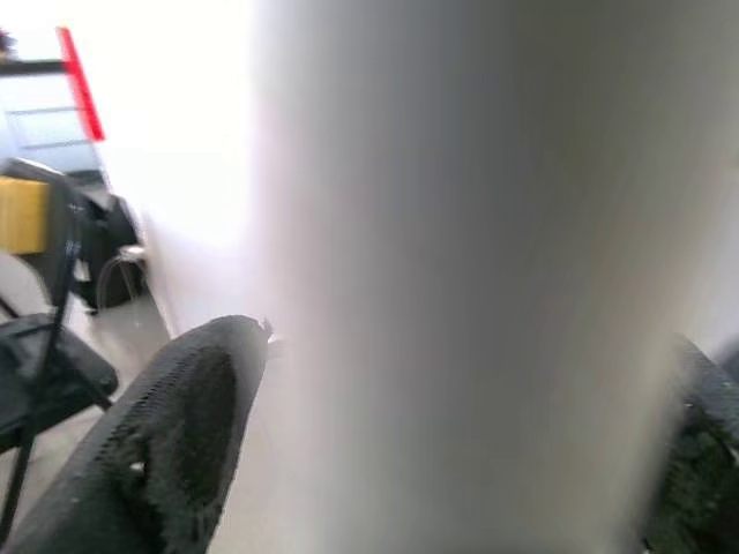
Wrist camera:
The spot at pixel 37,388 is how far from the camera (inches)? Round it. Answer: Roughly 33 in from the viewpoint.
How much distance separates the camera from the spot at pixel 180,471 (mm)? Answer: Estimated at 66 mm.
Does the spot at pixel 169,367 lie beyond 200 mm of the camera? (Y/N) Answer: N.
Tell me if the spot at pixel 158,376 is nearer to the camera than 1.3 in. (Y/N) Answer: N.
